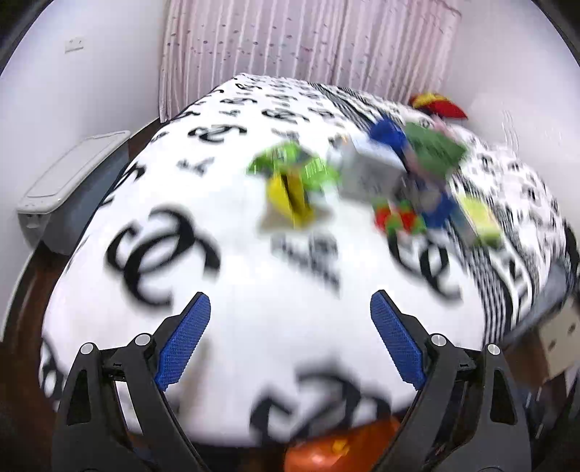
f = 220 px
In this image, the depth of point (185, 328) is roughly 8.2 centimeters.
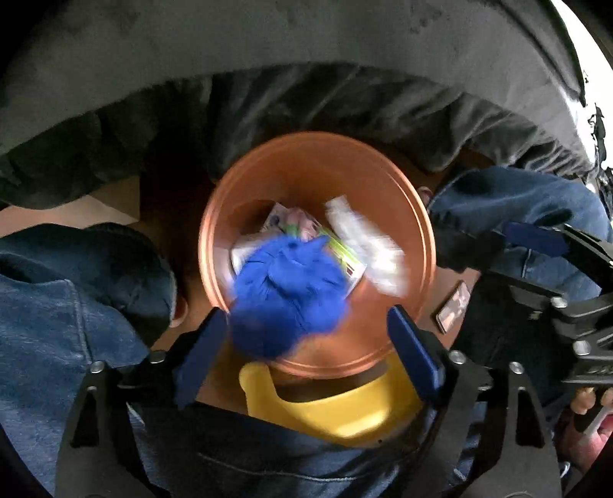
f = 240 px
In this image, the depth of point (187, 197) is roughly 43.2 centimeters.
